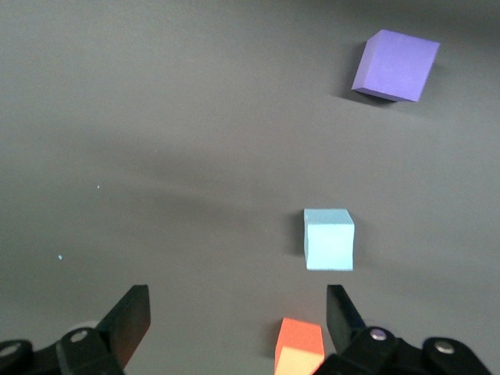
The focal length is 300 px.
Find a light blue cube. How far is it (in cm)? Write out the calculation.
Location: (329, 236)
Endpoints: (329, 209), (329, 269)
Size in the image = 269 − 209 = 60 px
Real size ≈ 8.1 cm
Distance from the camera = focal length × real size ÷ size in the image = 300 × 8.1 ÷ 60 = 40.5 cm
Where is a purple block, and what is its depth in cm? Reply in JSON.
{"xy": [396, 60], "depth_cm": 31.7}
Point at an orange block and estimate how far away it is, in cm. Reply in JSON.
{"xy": [299, 355], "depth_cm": 42.5}
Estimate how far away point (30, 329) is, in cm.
55.2
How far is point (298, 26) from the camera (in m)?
0.373
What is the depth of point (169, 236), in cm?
46.9
